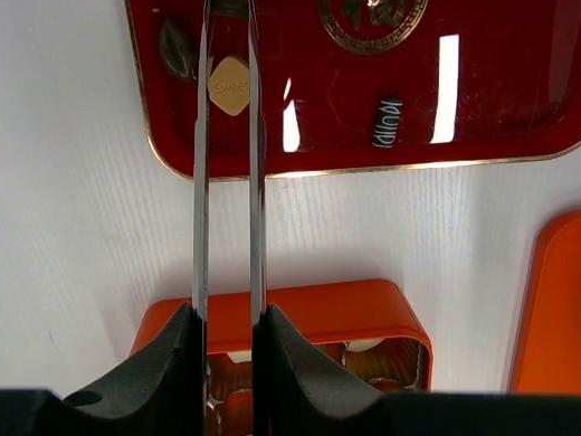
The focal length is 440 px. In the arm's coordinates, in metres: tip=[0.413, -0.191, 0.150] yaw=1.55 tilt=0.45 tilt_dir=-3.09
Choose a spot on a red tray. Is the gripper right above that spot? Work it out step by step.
Red tray: pixel (522, 75)
Where the gripper would land: (238, 199)
Offset right in the image ≈ 0.151 m
Offset up in the image ≈ 0.072 m
Image right, in the arm's axes = (cos(yaw), sin(yaw)) = (cos(1.55), sin(1.55)) = (0.021, 1.000)
Image up, in the arm's axes = (-sin(yaw), cos(yaw)) = (-1.000, 0.021)
Move = offset right × image right + offset up × image up = 0.151 × (0.021, 1.000) + 0.072 × (-1.000, 0.021) = (-0.069, 0.153) m
Goal = tip + move = (0.413, -0.191) + (-0.069, 0.153) = (0.344, -0.038) m
Length of the move = √((-0.069)² + 0.153²) = 0.168 m
Lined up (within 0.02 m)? 0.168 ≥ 0.02, so no
